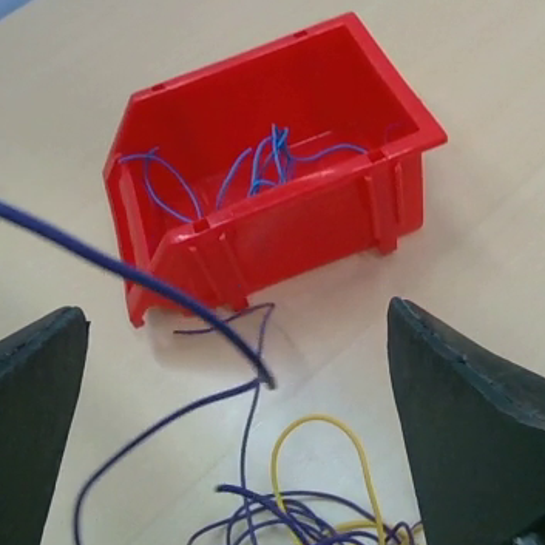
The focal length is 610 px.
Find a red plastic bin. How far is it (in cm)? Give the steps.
Pixel: (323, 81)
Opposite edges: (115, 228), (427, 110)
Size in pixels = sqrt((427 - 115)**2 + (228 - 110)**2) = 334 px
Real size ~ 18.5 cm
Depth = focal length * real size / size in pixels = 610 * 18.5 / 334 = 33.8 cm
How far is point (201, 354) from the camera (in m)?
0.333
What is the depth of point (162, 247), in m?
0.286
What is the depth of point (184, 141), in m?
0.379
